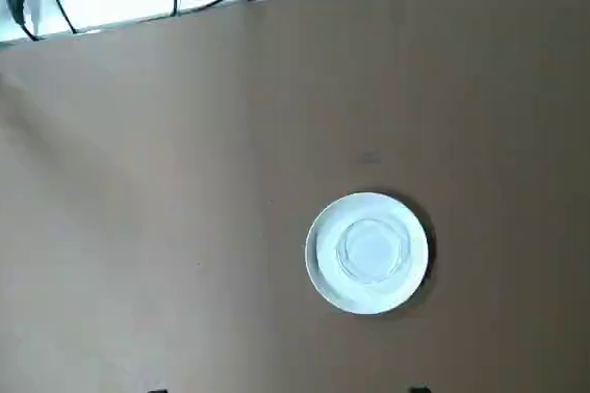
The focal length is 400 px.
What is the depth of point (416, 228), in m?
0.604
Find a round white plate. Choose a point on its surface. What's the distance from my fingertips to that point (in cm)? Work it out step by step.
Where the fingertips would meet: at (293, 392), depth ~ 15.6 cm
Round white plate: at (366, 243), depth ~ 62.2 cm
Ahead = object depth - fingertip depth = 62.2 - 15.6 = 46.6 cm
Right of the fingertips ~ 8.7 cm
Down from the fingertips ~ -6.6 cm
Total distance = sqrt(ahead**2 + right**2 + down**2) = sqrt(46.6**2 + 8.7**2 + (-6.6)**2) = 47.9 cm
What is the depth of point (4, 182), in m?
0.664
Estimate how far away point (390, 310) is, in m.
0.631
